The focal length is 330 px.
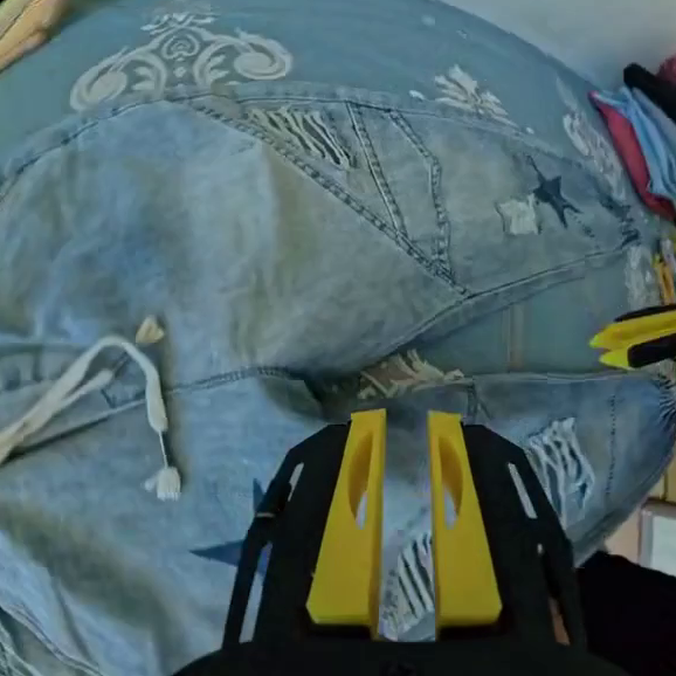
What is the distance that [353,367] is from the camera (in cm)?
26.4

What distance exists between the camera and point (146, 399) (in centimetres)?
21.1

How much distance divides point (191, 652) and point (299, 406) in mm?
230

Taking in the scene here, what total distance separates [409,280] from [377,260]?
3.5 cm

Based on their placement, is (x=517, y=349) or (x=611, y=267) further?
(x=611, y=267)

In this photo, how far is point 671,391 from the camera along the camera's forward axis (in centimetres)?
41.0

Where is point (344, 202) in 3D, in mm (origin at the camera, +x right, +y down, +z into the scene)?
(2, -121, 291)

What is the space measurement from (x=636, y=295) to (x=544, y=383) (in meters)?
0.409

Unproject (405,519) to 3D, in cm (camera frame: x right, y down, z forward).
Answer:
(5.6, 15.6, 25.2)

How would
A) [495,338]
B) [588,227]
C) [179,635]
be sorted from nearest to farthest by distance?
[179,635] < [495,338] < [588,227]

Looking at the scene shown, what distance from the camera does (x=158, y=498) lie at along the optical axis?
0.654 ft

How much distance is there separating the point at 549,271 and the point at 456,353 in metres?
0.211

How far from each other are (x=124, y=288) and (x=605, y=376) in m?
0.561

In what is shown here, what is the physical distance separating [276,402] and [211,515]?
93 millimetres

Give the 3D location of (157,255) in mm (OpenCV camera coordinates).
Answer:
(-136, -68, 235)

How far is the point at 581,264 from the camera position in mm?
420

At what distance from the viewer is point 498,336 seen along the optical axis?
0.331 meters

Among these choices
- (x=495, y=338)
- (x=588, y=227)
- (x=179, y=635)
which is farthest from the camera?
(x=588, y=227)

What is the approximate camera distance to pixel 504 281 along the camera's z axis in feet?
1.146

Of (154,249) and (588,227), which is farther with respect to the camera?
(588,227)

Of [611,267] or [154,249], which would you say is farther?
[611,267]

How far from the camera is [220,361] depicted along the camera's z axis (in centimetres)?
22.5

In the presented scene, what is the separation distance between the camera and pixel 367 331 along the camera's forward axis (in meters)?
0.271
